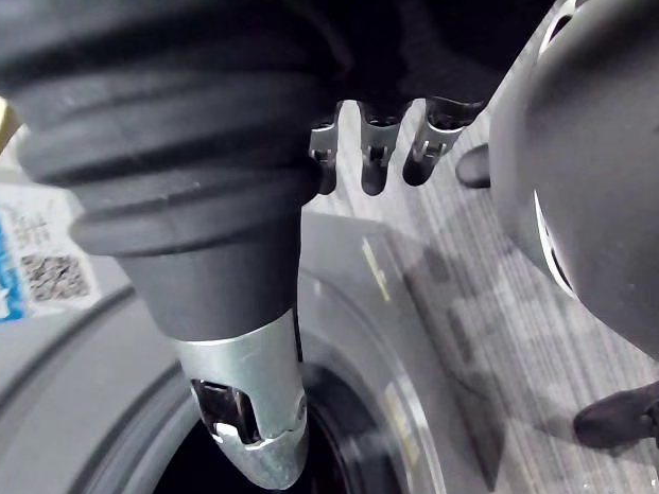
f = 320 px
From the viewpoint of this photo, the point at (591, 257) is 188 mm away.
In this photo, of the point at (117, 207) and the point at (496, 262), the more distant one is the point at (496, 262).
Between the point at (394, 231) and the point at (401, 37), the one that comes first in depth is the point at (401, 37).
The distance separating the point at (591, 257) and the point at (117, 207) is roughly 231 mm.
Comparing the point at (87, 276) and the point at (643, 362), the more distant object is the point at (643, 362).
